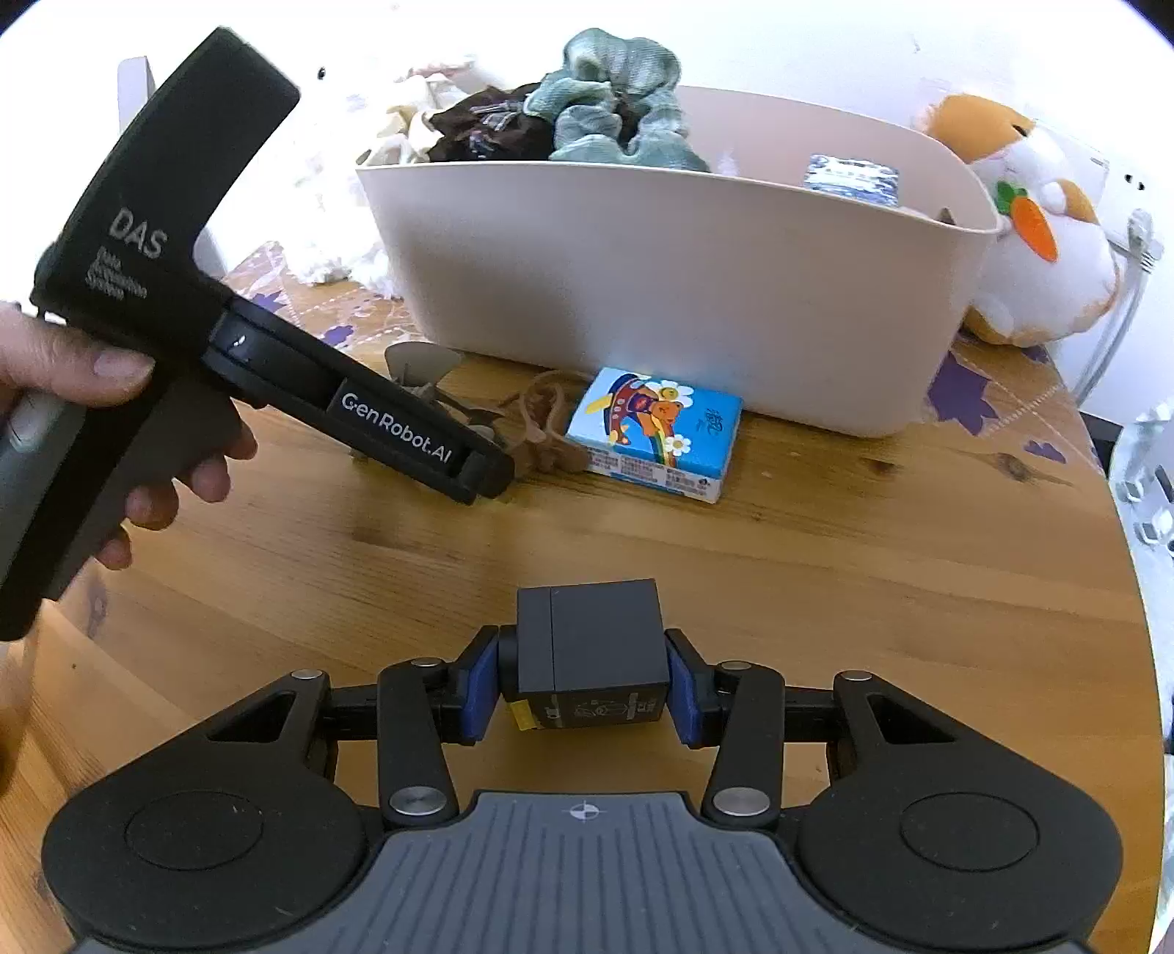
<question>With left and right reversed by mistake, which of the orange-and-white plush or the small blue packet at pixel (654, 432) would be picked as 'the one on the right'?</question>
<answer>The small blue packet</answer>
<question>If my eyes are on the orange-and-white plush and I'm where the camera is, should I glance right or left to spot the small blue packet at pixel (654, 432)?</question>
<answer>Left</answer>
